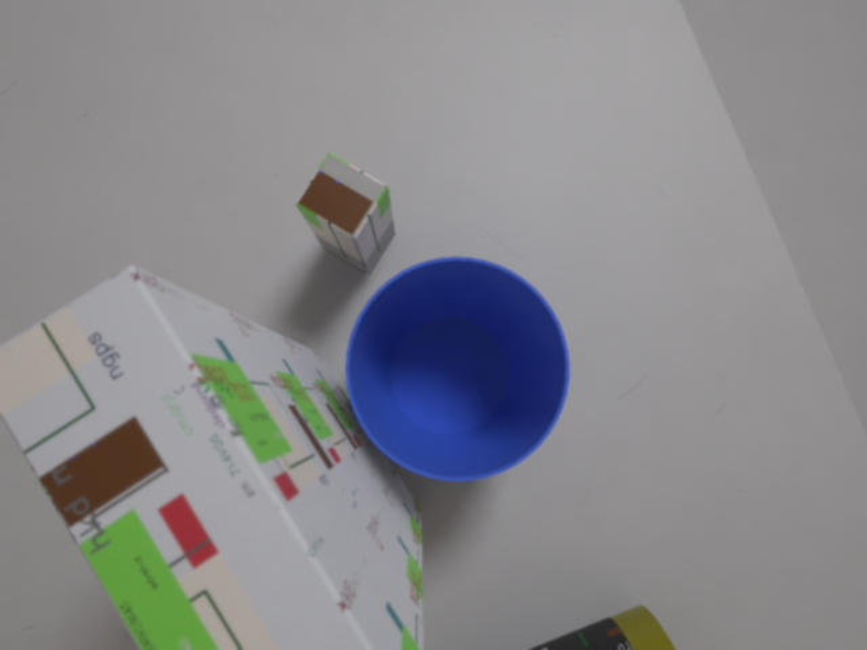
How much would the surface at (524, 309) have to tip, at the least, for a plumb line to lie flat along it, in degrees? 4
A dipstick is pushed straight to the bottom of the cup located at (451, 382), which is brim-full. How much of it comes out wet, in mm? 74
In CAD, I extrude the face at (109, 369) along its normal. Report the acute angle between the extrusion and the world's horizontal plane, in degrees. 90
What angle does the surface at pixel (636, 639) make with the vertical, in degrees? 27
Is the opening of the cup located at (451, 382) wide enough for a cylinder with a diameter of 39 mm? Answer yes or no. yes
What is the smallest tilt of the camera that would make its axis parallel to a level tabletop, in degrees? 83
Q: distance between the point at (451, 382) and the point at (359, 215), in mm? 98
